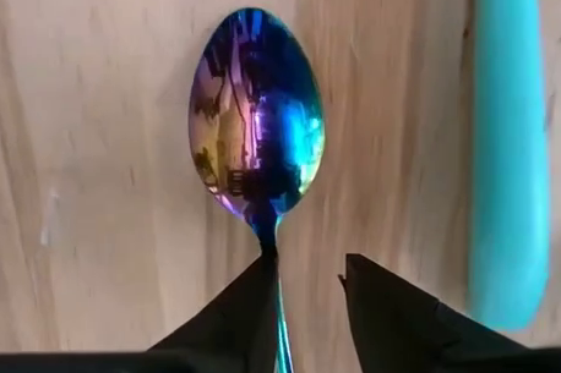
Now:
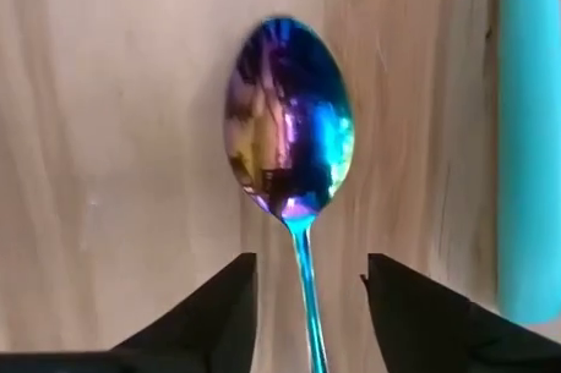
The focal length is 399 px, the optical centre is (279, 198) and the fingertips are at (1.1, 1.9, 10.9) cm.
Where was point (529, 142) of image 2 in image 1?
[503, 144]
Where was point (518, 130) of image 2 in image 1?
[492, 131]
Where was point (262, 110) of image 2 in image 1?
[229, 106]
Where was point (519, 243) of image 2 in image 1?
[491, 247]
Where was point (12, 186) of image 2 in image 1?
out of view
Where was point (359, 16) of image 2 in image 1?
[333, 9]
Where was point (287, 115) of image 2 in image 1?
[255, 112]
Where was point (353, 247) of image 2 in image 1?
[321, 247]
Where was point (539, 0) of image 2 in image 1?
out of view
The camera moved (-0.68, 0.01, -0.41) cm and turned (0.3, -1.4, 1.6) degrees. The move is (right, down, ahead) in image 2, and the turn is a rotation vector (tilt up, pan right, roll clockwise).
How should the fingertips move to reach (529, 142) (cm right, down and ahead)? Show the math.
Same point in image 1: (503, 144)
Lens distortion: small, but the shift is too small to rely on once the turn is undone
Depth ≈ 10.7 cm
Right of the camera = (x − centre x) × depth / focal length = (529 − 279) × 10.7 / 399 = 6.7 cm
Down from the camera = (y − centre y) × depth / focal length = (142 − 198) × 10.7 / 399 = -1.5 cm
From the fingertips = (right, down, depth) − fingertips = (6.7, -1.5, 10.7) − (1.1, 1.9, 10.9) = (5.6, -3.4, -0.2) cm
Between the fingers? no
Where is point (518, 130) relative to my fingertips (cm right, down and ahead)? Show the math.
Same point in image 1: (492, 131)
Lens distortion: small, but the shift is too small to rely on once the turn is undone
Depth ≈ 10.8 cm
Right of the camera = (x − centre x) × depth / focal length = (518 − 279) × 10.8 / 399 = 6.5 cm
Down from the camera = (y − centre y) × depth / focal length = (130 − 198) × 10.8 / 399 = -1.8 cm
From the fingertips = (right, down, depth) − fingertips = (6.5, -1.8, 10.8) − (1.1, 1.9, 10.9) = (5.4, -3.7, -0.1) cm
Between the fingers? no
